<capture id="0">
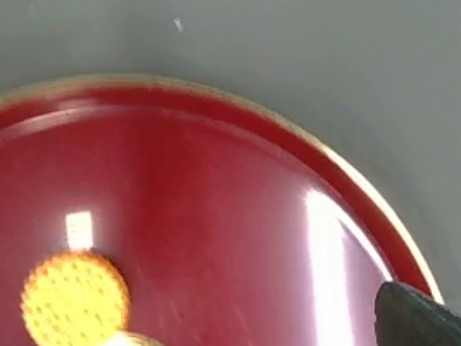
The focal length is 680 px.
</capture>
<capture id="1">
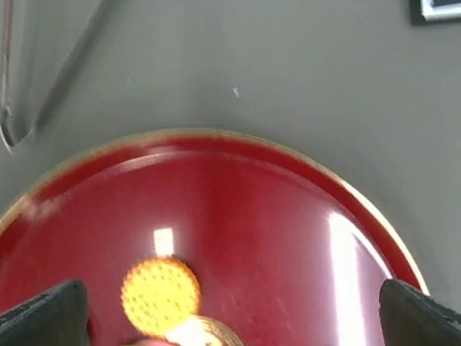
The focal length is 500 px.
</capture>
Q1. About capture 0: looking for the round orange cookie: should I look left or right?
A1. left

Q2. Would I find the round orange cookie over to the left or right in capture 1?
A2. left

